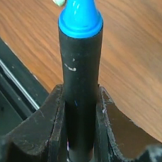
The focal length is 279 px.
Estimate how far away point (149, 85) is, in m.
0.280
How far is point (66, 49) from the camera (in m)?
0.100
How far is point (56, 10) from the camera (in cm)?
33.9
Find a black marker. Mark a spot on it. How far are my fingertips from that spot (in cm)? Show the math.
Where the fingertips would meet: pixel (81, 91), depth ≈ 14.9 cm
Black marker: pixel (80, 88), depth ≈ 11.0 cm
Ahead = object depth - fingertip depth = 11.0 - 14.9 = -3.9 cm
Right of the fingertips ≈ 0.0 cm
Down from the fingertips ≈ -0.6 cm
Total distance = sqrt(ahead^2 + right^2 + down^2) = sqrt((-3.9)^2 + 0.0^2 + (-0.6)^2) = 3.9 cm
